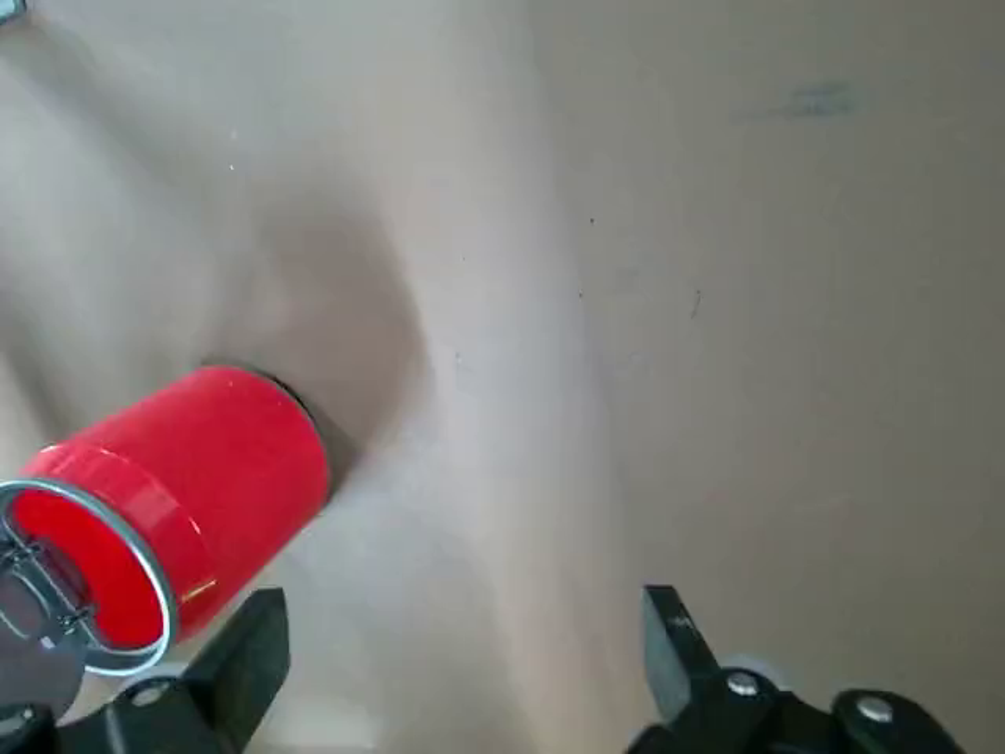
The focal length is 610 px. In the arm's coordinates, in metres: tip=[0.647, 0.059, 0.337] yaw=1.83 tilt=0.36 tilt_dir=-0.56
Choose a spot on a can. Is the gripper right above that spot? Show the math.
Can: at (181, 486)
Spot straight below the gripper: (612, 301)
Gap right in the image ~ -0.274 m
Gap up in the image ~ -0.110 m
Image right, in the arm's axes = (cos(yaw), sin(yaw)) = (cos(1.83), sin(1.83)) = (-0.256, 0.967)
Image up, in the arm's axes = (-sin(yaw), cos(yaw)) = (-0.967, -0.256)
Move = gap right * image right + gap up * image up = -0.274 * (-0.256, 0.967) + (-0.110) * (-0.967, -0.256) = (0.177, -0.237) m
Target = tip + move = (0.647, 0.059) + (0.177, -0.237) = (0.824, -0.178) m
Distance to move = sqrt(0.177**2 + (-0.237)**2) = 0.296 m
Lined up (within 0.02 m)? 0.296 >= 0.02, so no
